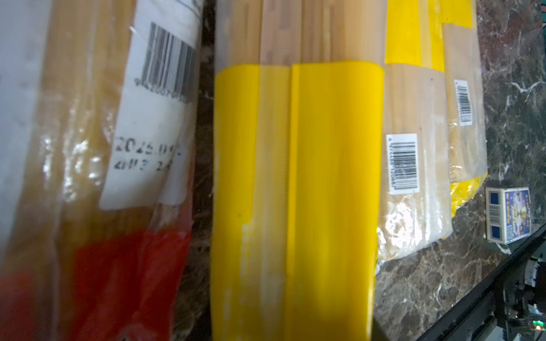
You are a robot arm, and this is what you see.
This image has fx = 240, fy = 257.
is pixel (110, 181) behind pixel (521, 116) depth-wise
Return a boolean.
False

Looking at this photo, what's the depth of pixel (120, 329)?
8.4 cm.

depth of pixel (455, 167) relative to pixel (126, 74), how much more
12.8 cm.

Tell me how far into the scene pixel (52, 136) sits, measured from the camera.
6.2 cm.

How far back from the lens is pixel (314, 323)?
6.7 cm.

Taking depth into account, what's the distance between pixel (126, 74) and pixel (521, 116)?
52.6 cm.

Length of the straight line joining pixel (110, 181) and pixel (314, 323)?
6.9 cm.

